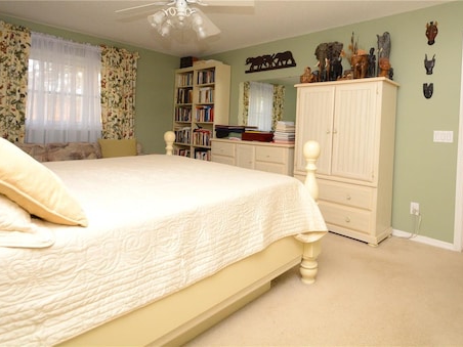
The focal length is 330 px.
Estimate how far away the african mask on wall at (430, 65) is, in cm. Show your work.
Opposite edges: (427, 55), (426, 74)
True size ≈ 18.5 cm
Size in pixels = √((427 − 426)² + (74 − 55)²) = 19 px
Distance from the camera = focal length × true size / size in pixels = 330 × 18.5 / 19 = 321.3 cm
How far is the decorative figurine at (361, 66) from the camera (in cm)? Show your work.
Opposite edges: (360, 54), (360, 78)
True size ≈ 23.5 cm
Size in pixels = 78 − 54 = 24 px
Distance from the camera = focal length × true size / size in pixels = 330 × 23.5 / 24 = 323.1 cm
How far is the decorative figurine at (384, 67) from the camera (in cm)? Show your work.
Opposite edges: (385, 57), (385, 77)
True size ≈ 19.3 cm
Size in pixels = 77 − 57 = 20 px
Distance from the camera = focal length × true size / size in pixels = 330 × 19.3 / 20 = 318.4 cm
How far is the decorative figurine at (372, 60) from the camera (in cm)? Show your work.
Opposite edges: (373, 47), (370, 77)
True size ≈ 30.2 cm
Size in pixels = √((373 − 370)² + (77 − 47)²) = 30 px
Distance from the camera = focal length × true size / size in pixels = 330 × 30.2 / 30 = 332.2 cm
